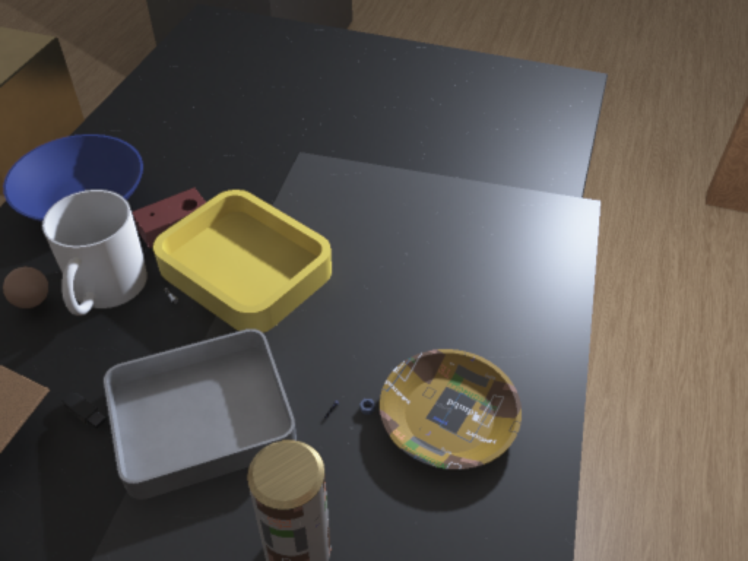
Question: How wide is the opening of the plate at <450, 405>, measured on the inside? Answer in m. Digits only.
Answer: 0.121

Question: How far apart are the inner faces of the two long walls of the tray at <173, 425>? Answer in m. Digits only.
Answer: 0.124

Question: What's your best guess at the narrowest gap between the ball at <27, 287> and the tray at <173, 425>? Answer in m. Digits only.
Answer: 0.137

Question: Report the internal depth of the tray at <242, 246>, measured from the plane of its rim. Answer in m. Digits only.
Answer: 0.025

